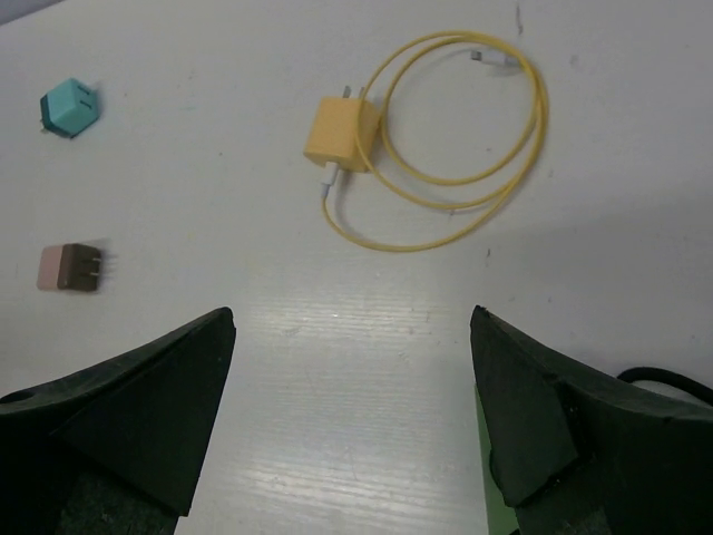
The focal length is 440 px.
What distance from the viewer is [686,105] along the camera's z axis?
0.788ft

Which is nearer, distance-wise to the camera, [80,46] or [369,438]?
[369,438]

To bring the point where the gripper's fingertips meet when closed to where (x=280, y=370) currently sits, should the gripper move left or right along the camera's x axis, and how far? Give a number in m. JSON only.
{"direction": "left", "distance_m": 0.054}

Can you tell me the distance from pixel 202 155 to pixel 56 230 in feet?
0.600

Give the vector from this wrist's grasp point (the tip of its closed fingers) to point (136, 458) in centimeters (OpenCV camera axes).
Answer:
(-4.1, 2.1, -6.2)

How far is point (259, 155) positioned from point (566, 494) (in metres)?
0.322

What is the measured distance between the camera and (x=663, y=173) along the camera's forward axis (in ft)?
0.782

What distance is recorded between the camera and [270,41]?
36.5 centimetres

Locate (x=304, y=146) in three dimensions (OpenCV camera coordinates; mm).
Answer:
(-46, -90, 332)

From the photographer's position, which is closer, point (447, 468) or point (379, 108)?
point (447, 468)

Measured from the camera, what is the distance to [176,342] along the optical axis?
0.109 metres

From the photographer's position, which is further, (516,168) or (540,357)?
(516,168)

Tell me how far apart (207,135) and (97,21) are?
0.233 m

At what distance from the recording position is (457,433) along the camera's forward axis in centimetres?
25.3

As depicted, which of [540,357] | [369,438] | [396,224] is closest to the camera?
[540,357]

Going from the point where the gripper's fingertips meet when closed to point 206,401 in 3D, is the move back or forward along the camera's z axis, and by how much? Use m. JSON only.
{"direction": "back", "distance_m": 0.026}

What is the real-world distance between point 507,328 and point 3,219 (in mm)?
547

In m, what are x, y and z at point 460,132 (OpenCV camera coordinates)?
(0.063, -0.087, 0.287)

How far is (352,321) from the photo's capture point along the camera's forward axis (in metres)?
0.290

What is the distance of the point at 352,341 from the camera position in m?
0.287

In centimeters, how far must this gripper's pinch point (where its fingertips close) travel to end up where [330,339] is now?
14.9

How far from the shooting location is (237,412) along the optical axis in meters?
0.309

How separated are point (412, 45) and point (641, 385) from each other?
24.3 centimetres

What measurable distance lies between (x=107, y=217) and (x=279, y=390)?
242 millimetres

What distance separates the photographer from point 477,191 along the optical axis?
0.275 m

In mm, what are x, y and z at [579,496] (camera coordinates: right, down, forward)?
(35, 38, 71)

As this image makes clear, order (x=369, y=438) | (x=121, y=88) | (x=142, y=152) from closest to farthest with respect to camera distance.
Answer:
(x=369, y=438) < (x=142, y=152) < (x=121, y=88)
